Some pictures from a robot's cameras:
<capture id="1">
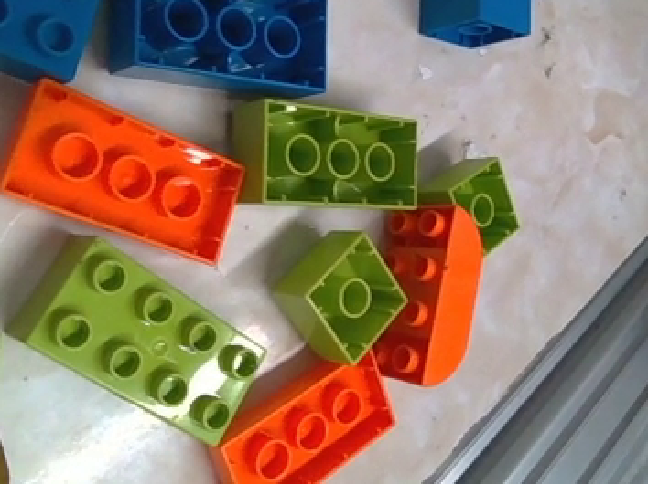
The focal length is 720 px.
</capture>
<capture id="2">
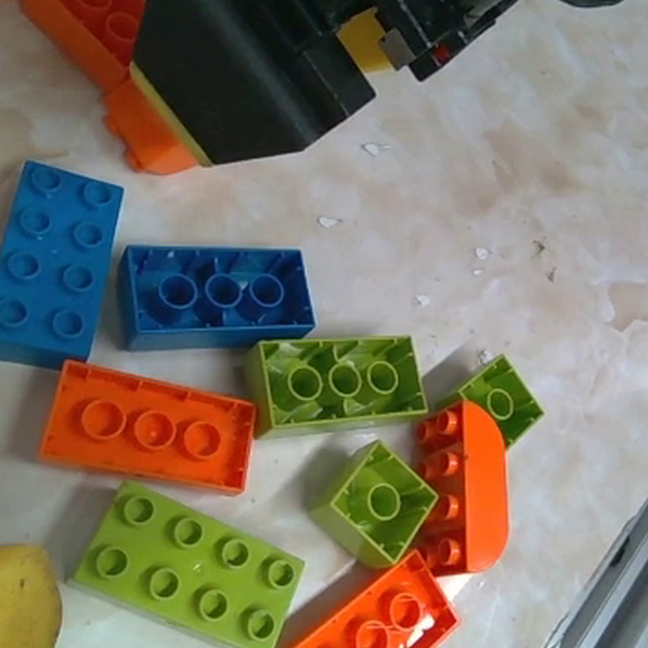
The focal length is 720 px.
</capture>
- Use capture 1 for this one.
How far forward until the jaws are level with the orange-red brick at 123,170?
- 11.3cm
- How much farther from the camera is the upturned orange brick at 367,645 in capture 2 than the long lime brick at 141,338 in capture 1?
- 5.4cm
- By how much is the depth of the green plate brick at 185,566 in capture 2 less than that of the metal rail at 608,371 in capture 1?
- 15.9cm
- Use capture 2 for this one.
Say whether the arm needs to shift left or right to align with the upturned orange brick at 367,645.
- left
